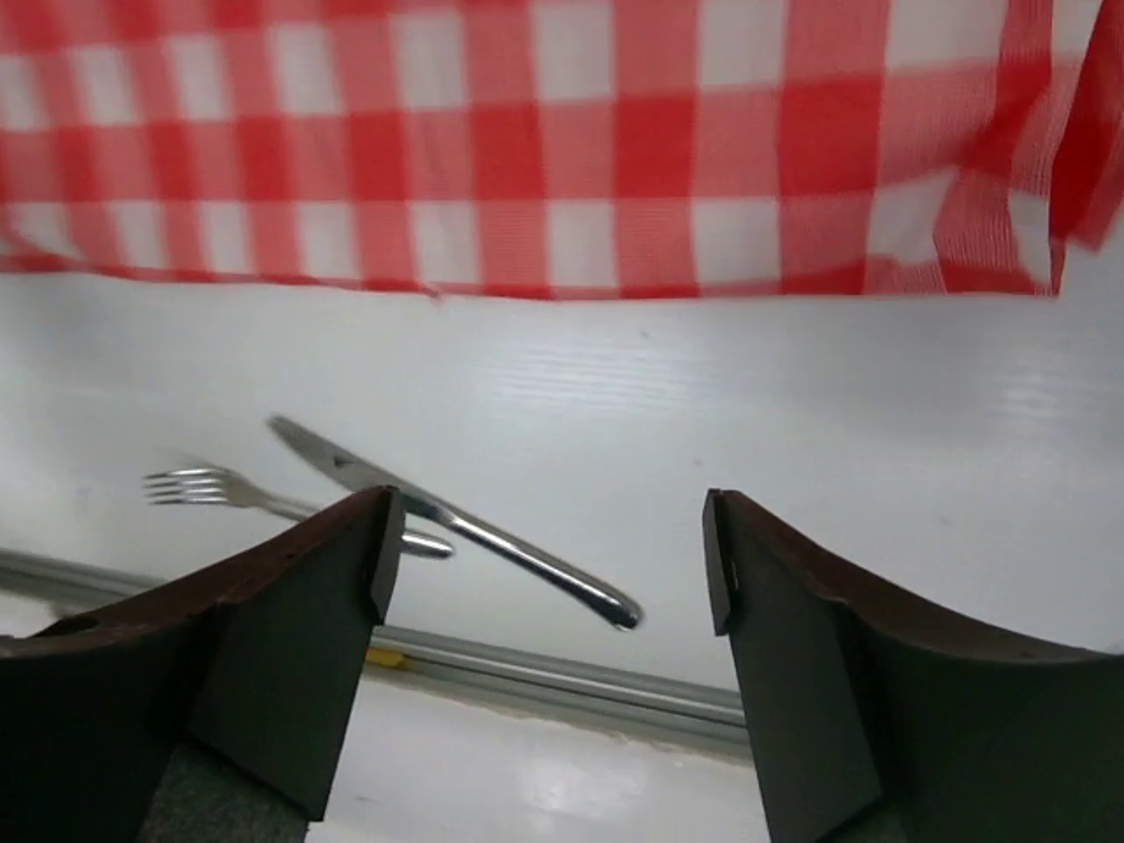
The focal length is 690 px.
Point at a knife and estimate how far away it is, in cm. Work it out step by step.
Position in the image: (348, 469)
Edge pixels: (271, 429), (640, 619)
Apparent size = sqrt((640 - 271)^2 + (619 - 429)^2) = 415 px
Real size: about 22.3 cm
Distance from the camera = focal length * real size / apparent size = 690 * 22.3 / 415 = 37.1 cm
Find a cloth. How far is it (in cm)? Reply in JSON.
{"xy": [489, 148], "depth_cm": 25.1}
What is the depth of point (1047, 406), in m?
0.241
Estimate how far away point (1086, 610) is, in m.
0.272
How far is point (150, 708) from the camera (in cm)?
6.8
